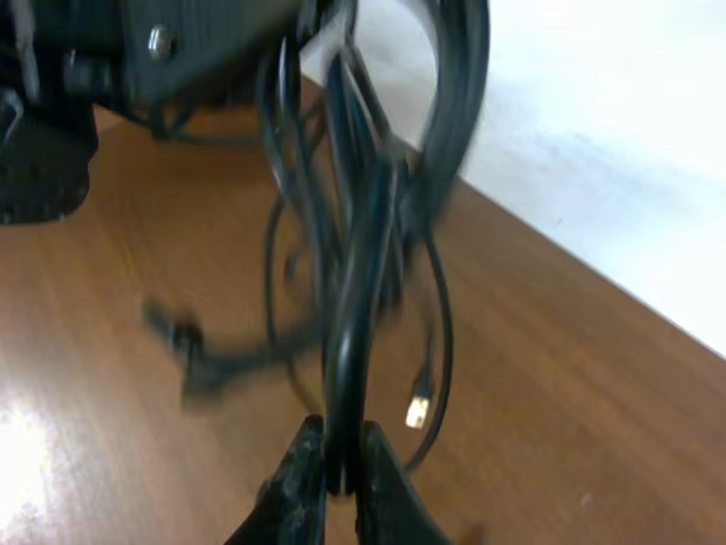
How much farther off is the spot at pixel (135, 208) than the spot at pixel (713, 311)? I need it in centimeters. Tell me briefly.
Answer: Around 26.9 cm deeper.
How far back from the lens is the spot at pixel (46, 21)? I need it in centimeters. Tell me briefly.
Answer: Close to 15.4 cm.
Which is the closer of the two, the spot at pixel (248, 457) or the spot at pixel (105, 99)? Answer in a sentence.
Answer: The spot at pixel (105, 99) sits closer.
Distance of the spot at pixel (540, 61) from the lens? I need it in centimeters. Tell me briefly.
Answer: Approximately 46.4 cm.
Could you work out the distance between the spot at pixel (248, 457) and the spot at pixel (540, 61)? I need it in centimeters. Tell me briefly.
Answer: roughly 46.5 cm
